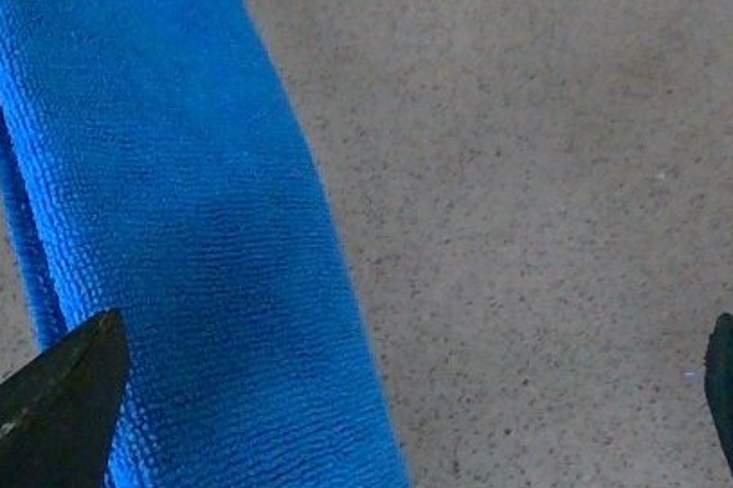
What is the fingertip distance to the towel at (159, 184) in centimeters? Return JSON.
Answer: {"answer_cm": 11}
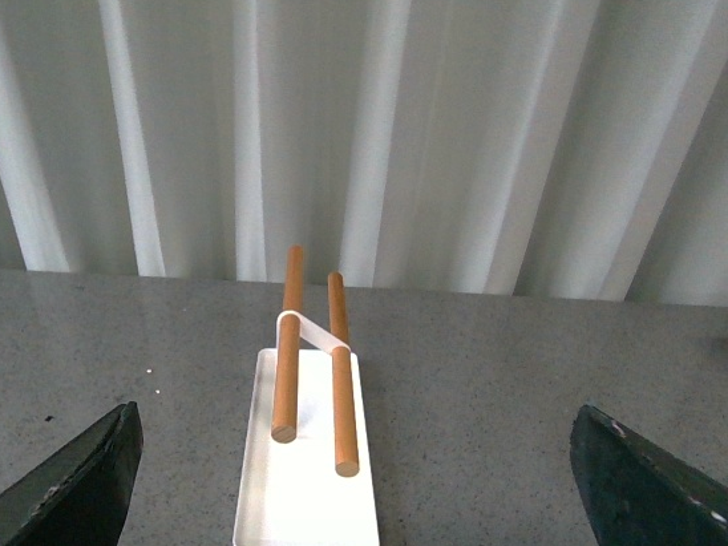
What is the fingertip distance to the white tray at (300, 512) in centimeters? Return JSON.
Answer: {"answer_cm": 34}
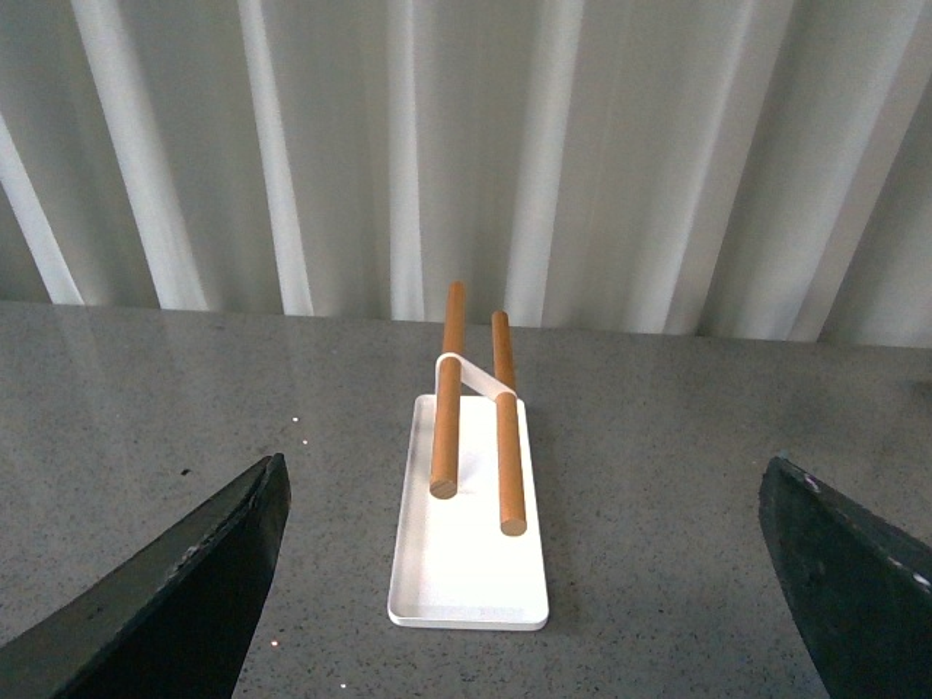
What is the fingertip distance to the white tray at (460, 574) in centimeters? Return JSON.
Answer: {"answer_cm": 34}
